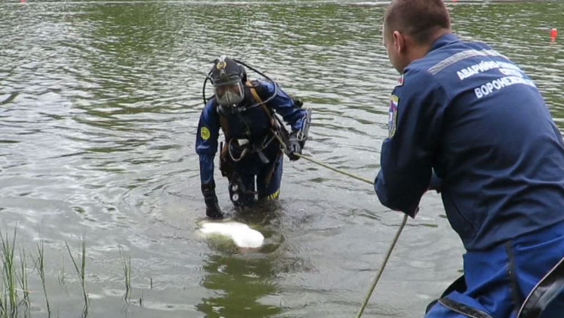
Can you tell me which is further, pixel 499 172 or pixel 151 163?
pixel 151 163

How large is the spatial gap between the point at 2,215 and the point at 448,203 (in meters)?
4.94

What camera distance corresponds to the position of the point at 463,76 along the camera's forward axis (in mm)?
2486

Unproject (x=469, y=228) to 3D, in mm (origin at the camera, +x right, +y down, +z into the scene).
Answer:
(707, 262, 2566)

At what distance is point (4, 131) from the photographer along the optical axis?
9.09 metres

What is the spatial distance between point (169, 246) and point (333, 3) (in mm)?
18668

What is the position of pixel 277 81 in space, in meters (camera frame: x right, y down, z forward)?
(-0.08, -1.36, 11.91)

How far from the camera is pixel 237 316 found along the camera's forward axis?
4629mm

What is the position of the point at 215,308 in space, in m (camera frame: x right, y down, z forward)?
(-0.47, 1.06, 4.74)

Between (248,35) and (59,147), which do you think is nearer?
(59,147)

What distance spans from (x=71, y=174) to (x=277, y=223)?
2.68 m

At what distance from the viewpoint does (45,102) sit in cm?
1071

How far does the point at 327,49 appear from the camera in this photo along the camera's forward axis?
1513 centimetres

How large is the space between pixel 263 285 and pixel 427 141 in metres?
2.83

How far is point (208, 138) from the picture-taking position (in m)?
5.86

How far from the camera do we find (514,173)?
2.42m

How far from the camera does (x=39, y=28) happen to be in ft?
62.0

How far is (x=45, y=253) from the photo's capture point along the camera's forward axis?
220 inches

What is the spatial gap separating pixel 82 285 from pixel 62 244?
1183 mm

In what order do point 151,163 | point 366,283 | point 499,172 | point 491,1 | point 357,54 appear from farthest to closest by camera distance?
point 491,1
point 357,54
point 151,163
point 366,283
point 499,172

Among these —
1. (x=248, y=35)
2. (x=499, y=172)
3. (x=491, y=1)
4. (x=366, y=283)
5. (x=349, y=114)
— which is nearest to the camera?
(x=499, y=172)

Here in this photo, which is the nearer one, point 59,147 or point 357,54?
point 59,147

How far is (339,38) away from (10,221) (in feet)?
38.2
